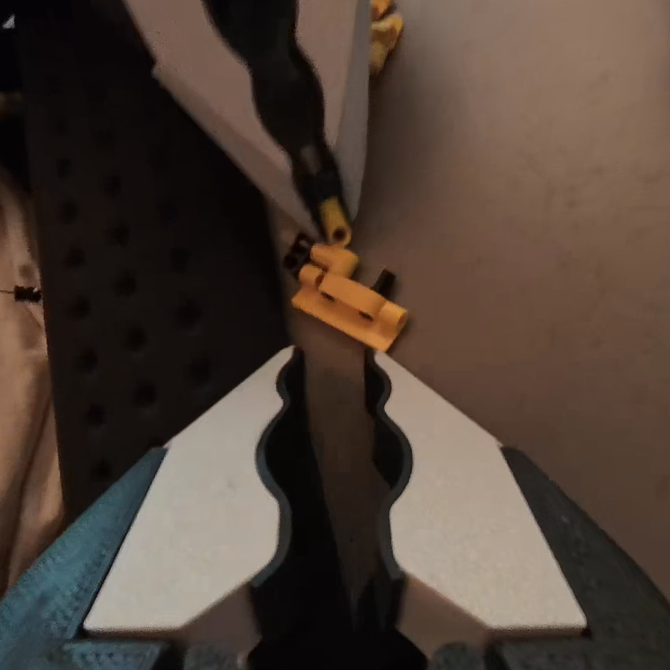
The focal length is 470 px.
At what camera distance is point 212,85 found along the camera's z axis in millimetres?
142

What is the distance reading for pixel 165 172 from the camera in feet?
0.614

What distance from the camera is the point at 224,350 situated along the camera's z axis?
15.8 centimetres

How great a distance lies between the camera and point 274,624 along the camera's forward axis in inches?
2.70

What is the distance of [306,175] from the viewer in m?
0.153

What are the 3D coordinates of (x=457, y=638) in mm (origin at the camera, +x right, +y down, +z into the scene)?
(17, 42, 60)

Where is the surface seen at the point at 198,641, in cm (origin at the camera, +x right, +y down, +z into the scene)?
(-1.8, 4.1, 5.8)

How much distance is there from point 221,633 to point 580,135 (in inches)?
6.24

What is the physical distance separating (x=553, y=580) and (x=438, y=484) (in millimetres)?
24

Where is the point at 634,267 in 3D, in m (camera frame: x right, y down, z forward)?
(0.082, -0.017, 0.133)

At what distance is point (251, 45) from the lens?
193 millimetres

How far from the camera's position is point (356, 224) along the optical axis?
0.171 m

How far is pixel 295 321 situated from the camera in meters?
0.171

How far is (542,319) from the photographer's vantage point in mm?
138
